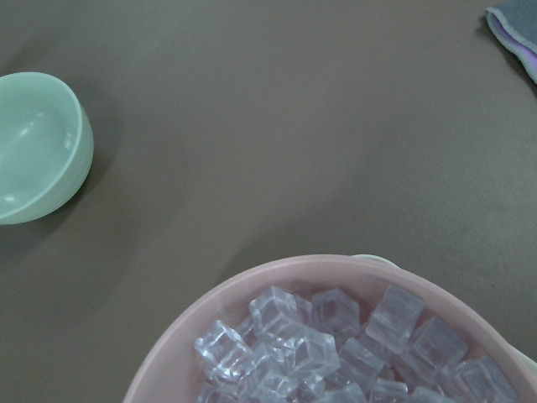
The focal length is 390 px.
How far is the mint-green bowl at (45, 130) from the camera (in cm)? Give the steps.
Real size ≈ 12.1 cm
Edge pixels: (46, 74), (46, 213)
Apparent size = 213 − 74 = 139 px
Distance = focal length × real size ÷ apparent size = 390 × 12.1 ÷ 139 = 33.9 cm
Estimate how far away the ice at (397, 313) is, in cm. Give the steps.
Real size ≈ 3.1 cm
Edge pixels: (380, 342), (410, 293)
Apparent size = √((410 − 380)² + (342 − 293)²) = 57 px
Distance = focal length × real size ÷ apparent size = 390 × 3.1 ÷ 57 = 21.2 cm
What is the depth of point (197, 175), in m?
0.336
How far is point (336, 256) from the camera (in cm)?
19.4
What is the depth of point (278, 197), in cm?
31.8
